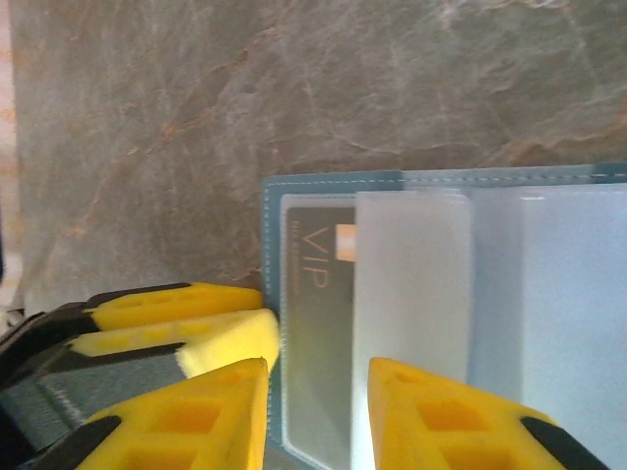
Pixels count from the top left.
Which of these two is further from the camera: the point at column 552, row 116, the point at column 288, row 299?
point at column 288, row 299
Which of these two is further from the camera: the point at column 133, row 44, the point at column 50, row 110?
point at column 50, row 110
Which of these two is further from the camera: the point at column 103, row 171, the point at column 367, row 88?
point at column 103, row 171
